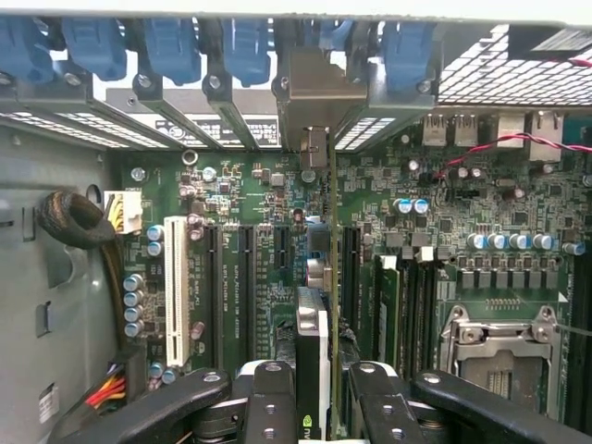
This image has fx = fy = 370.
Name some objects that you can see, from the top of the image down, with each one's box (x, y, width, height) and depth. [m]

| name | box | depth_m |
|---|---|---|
| blue plastic latch | [0, 17, 54, 67] | 0.092 |
| blue plastic latch | [62, 18, 65, 63] | 0.092 |
| blue plastic latch | [143, 18, 59, 68] | 0.090 |
| blue plastic latch | [223, 19, 47, 68] | 0.094 |
| blue plastic latch | [319, 20, 34, 31] | 0.095 |
| blue plastic latch | [381, 22, 54, 70] | 0.092 |
| green motherboard | [121, 143, 471, 275] | 0.221 |
| black cable bundle | [38, 191, 88, 158] | 0.154 |
| white PCI slot | [164, 216, 26, 150] | 0.204 |
| silver capacitor | [146, 225, 19, 16] | 0.209 |
| black PCI slot | [239, 226, 17, 138] | 0.212 |
| black PCI slot | [204, 226, 20, 142] | 0.209 |
| black PCI slot | [274, 226, 17, 44] | 0.210 |
| black PCI slot | [340, 228, 21, 107] | 0.210 |
| silver capacitor | [532, 234, 21, 17] | 0.212 |
| silver capacitor | [509, 234, 19, 16] | 0.211 |
| silver capacitor | [123, 274, 21, 17] | 0.210 |
| silver capacitor | [123, 290, 21, 17] | 0.210 |
| silver capacitor | [124, 305, 19, 18] | 0.210 |
| silver capacitor | [124, 320, 19, 18] | 0.211 |

